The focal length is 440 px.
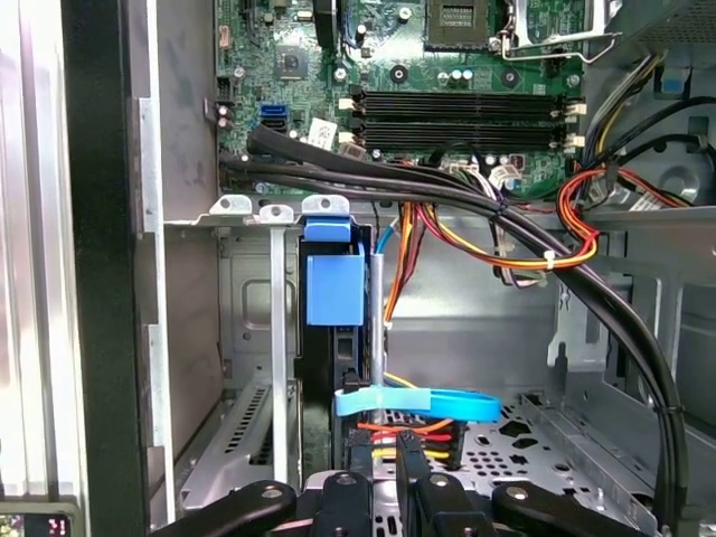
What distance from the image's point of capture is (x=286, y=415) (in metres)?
0.173

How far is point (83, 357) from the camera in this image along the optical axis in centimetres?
14.6

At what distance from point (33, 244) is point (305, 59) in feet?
0.766

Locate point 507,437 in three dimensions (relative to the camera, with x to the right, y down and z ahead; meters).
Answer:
(0.093, 0.103, 0.275)

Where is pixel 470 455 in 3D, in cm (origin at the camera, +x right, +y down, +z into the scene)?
(6.5, 10.6, 25.6)

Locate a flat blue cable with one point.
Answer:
(416,403)

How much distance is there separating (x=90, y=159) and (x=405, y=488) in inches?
5.49

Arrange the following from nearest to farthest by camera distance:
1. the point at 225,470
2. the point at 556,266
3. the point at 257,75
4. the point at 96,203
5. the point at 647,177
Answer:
1. the point at 96,203
2. the point at 225,470
3. the point at 556,266
4. the point at 257,75
5. the point at 647,177

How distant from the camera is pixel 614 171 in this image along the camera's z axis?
0.258 m

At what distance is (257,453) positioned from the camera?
216 millimetres

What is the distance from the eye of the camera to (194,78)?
0.253 m

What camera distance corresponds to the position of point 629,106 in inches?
11.93

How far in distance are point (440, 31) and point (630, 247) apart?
181 mm

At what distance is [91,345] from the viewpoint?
146mm

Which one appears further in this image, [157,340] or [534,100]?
[534,100]

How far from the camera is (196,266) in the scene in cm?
26.3

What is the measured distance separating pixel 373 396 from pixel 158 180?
0.106m

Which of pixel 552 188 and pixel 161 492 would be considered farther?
pixel 552 188
